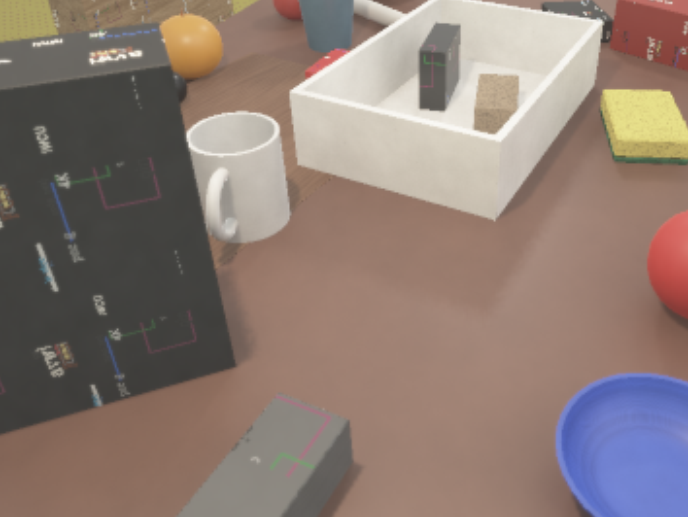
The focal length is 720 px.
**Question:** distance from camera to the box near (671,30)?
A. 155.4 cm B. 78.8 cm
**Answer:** B

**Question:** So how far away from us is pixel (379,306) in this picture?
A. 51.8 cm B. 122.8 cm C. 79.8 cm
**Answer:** A

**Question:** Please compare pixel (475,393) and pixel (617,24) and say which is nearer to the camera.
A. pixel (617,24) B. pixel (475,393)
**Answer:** B

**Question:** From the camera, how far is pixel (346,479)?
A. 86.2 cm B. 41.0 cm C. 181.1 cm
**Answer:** B

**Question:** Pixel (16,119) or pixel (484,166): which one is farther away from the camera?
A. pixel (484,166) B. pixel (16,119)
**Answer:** A

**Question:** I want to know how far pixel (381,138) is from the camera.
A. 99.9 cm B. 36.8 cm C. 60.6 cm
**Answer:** C

